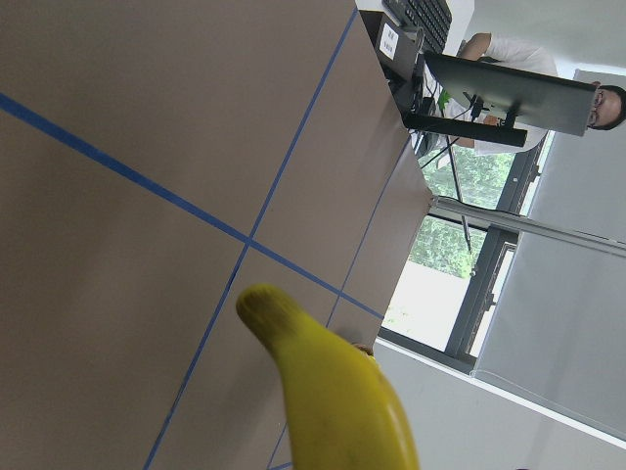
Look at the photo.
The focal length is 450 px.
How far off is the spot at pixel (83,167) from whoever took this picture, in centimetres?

Roughly 39.6 cm

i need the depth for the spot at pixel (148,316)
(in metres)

Roughly 0.515 m

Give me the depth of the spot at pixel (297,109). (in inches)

Roughly 25.4 in

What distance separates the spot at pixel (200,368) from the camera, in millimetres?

Roughly 631 mm

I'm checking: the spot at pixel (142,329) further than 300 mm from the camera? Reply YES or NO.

YES

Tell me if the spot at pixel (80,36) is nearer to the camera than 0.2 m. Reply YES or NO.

NO

